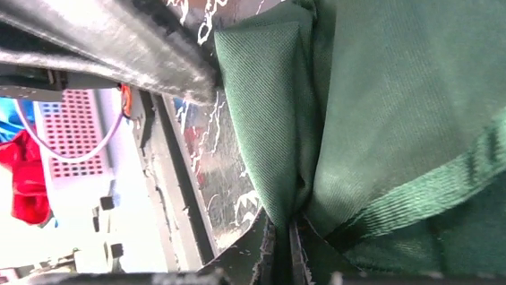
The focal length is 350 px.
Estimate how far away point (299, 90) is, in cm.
11.2
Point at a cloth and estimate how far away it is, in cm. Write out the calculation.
Pixel: (20, 154)
Edges: (13, 138), (37, 224)
Size in pixels = √((37 - 13)² + (224 - 138)²) = 89 px
Physical size ≈ 16.1 cm
Distance from the camera = focal length × physical size / size in pixels = 350 × 16.1 / 89 = 63.3 cm
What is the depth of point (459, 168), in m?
0.072
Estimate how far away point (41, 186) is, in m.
0.615
